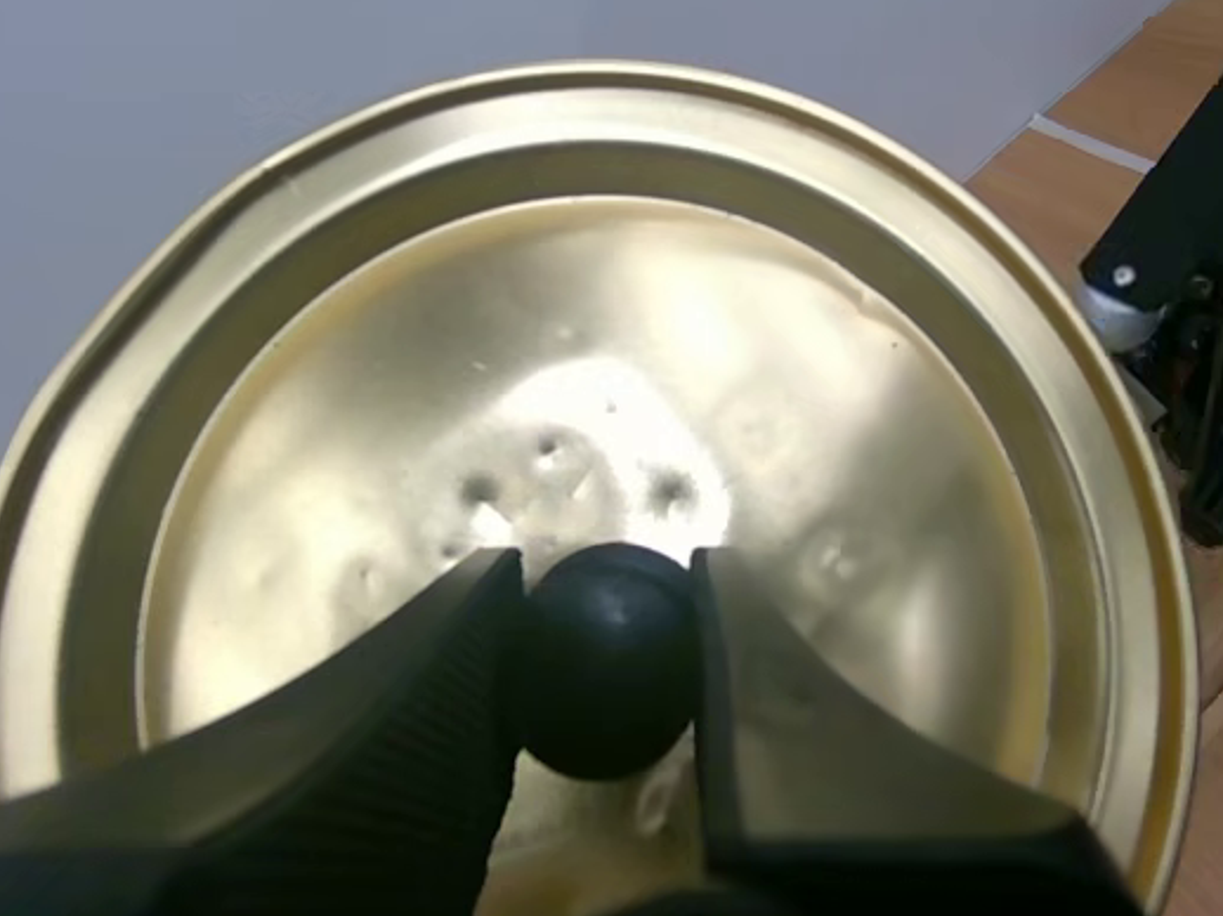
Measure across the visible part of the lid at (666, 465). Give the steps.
Real span: about 16.4 cm
Opposite edges: (31, 413), (1168, 507)
Span in the image = sqrt((1168 - 31)^2 + (507 - 413)^2) = 1141 px
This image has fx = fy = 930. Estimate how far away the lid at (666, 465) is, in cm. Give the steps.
Depth = focal length * real span / span in the image = 930 * 16.4 / 1141 = 13.4 cm
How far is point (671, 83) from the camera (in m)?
0.14
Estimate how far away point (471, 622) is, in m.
0.10
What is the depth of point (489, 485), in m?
0.14
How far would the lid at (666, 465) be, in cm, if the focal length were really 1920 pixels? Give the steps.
Depth = focal length * real span / span in the image = 1920 * 16.4 / 1141 = 27.6 cm
